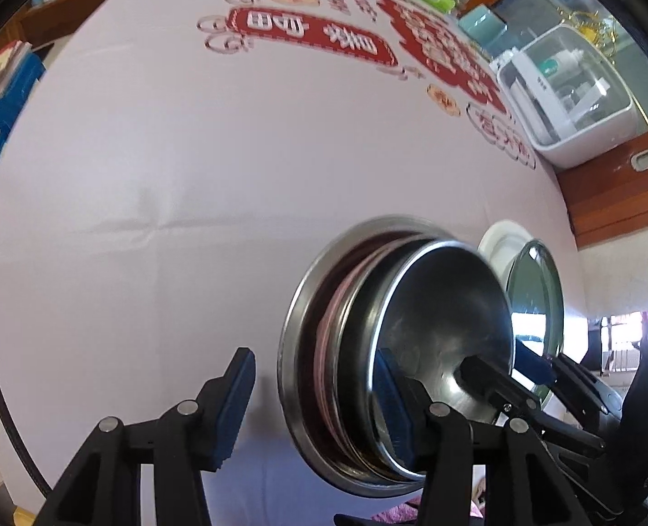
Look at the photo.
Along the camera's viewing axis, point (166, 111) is 157 mm out.
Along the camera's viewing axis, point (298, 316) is 103 mm out.
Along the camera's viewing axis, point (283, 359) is 99 mm out.
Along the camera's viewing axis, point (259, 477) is 127 mm out.
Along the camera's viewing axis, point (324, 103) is 211 mm out.
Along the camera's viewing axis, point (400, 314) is 134 mm out.
